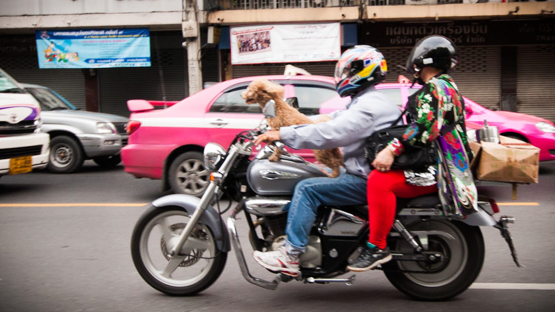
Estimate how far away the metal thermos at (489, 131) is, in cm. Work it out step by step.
Edge pixels: (475, 131), (498, 131)
Actual size across the line of sight ≈ 15.6 cm
Apparent size = 498 - 475 = 23 px
Focal length ≈ 560 px
Depth = focal length · actual size / apparent size = 560 · 15.6 / 23 = 379.8 cm
